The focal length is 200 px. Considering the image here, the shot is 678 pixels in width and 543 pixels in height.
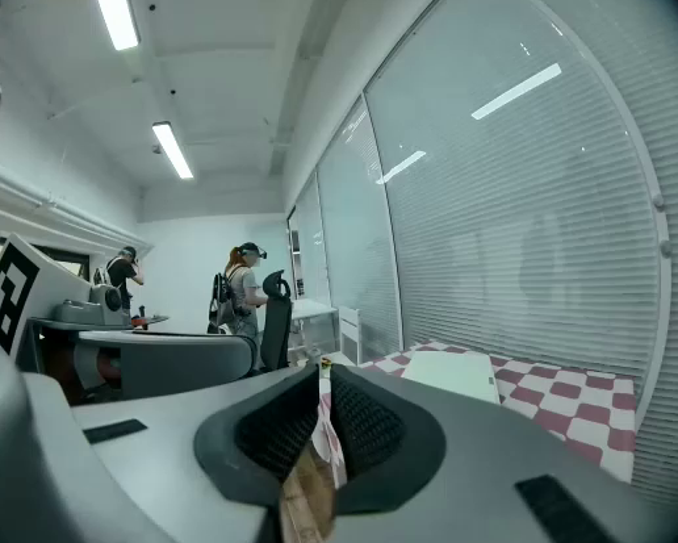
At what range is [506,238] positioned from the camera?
0.591 metres

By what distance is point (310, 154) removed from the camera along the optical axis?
7.343 ft

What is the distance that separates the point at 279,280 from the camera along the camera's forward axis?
123.9 centimetres

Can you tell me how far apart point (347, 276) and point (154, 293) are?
12.069 ft

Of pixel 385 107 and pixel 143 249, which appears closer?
pixel 385 107

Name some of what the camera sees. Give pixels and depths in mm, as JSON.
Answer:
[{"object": "folder", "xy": [450, 374], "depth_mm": 484}]

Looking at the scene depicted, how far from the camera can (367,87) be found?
1.122 metres

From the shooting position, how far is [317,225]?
2.315 meters

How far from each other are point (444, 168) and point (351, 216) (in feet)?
2.874

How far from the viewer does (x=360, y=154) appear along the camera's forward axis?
4.359 ft

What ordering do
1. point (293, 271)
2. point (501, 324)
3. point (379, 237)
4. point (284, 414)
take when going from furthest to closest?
point (293, 271) > point (379, 237) > point (501, 324) > point (284, 414)

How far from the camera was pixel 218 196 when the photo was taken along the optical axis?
3.423 metres

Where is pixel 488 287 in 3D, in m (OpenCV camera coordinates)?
(0.571, 0.063, 0.673)

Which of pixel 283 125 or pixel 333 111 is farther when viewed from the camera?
pixel 283 125

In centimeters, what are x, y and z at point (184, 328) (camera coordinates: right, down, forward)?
(-282.9, 107.8, 299.9)

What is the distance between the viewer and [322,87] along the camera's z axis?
1692 mm

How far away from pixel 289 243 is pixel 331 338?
2.347 meters

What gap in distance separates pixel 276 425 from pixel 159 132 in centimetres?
291.1
